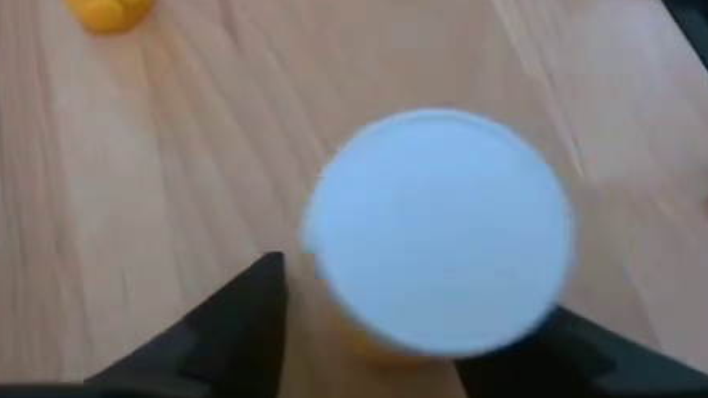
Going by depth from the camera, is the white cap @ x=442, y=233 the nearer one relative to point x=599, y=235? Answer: Yes
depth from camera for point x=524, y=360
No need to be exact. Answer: Around 3in.
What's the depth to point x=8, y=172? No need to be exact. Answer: Maybe 5in.
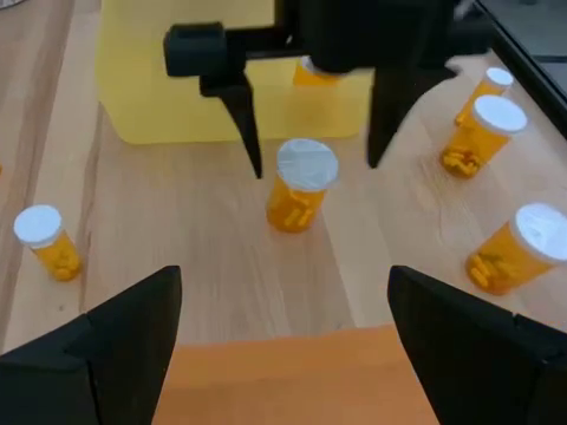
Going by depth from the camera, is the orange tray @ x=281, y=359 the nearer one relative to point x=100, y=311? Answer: No
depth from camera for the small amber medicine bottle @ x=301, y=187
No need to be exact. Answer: Around 10in.
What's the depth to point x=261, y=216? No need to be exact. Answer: Maybe 12in.
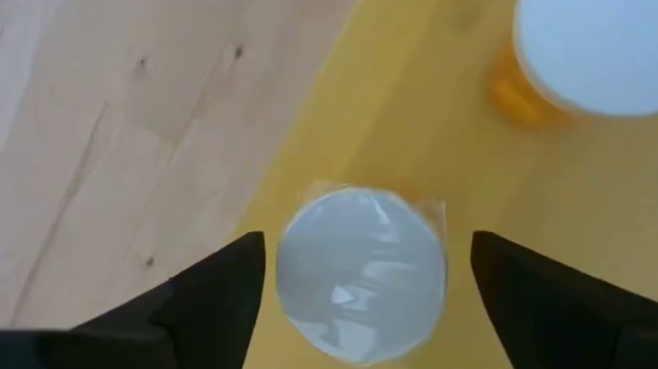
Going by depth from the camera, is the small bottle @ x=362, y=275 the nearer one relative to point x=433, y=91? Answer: Yes
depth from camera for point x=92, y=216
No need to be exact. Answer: Around 8in.
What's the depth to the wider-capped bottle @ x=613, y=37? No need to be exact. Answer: Maybe 3in.
